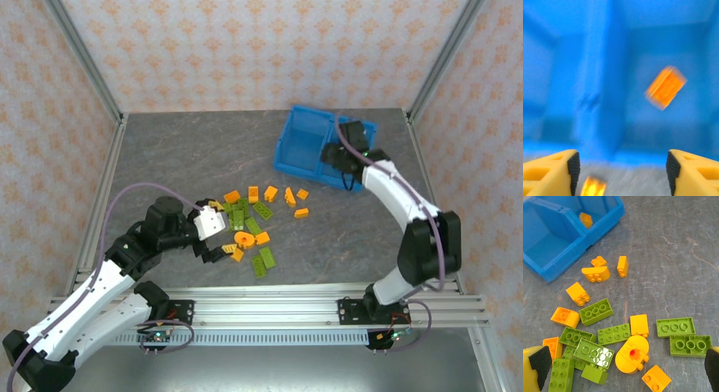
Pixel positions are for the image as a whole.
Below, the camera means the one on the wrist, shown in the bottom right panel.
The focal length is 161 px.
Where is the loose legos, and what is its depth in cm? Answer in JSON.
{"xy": [612, 333], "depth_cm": 30.6}
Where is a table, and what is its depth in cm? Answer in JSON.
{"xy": [681, 257], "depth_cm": 38.3}
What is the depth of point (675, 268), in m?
0.369
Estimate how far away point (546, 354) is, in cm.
9.1
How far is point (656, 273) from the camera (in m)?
0.373
